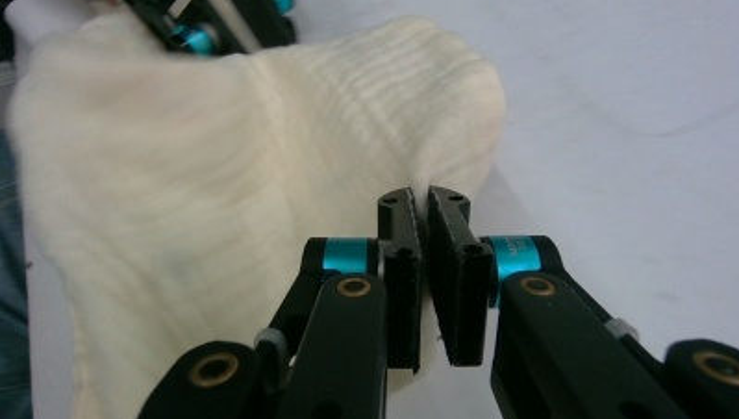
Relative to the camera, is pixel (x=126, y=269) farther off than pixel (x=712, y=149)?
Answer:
nope
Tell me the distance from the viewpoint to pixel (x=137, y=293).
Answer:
about 15.2cm
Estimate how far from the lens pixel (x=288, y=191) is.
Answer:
about 16.9cm
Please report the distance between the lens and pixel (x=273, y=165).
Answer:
about 17.4cm
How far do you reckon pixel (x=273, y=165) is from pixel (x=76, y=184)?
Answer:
about 8.4cm
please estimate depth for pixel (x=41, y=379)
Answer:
about 15.2cm
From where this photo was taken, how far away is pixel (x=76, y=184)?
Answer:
about 17.3cm
